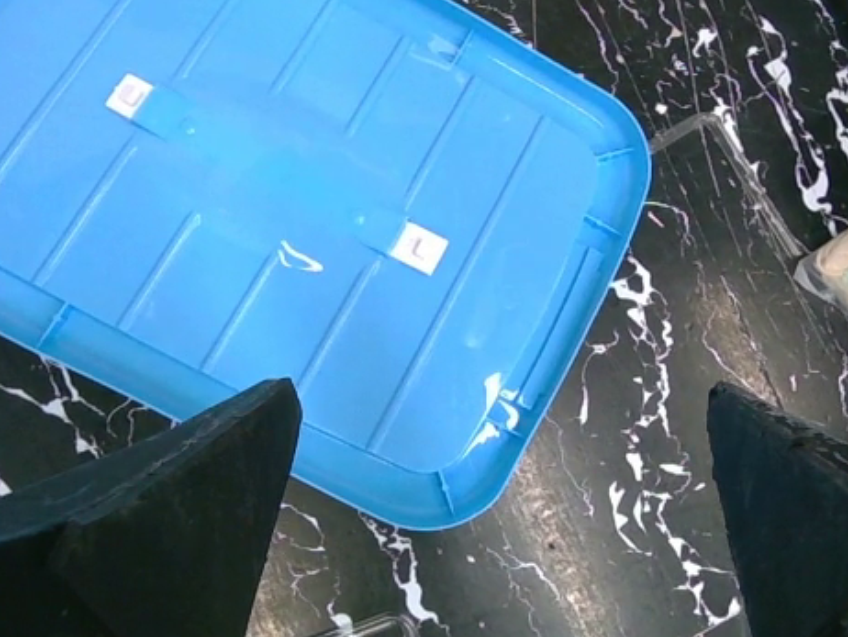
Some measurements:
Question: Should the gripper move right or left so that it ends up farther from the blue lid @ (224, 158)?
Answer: right

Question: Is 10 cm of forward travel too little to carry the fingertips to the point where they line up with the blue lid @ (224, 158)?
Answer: yes

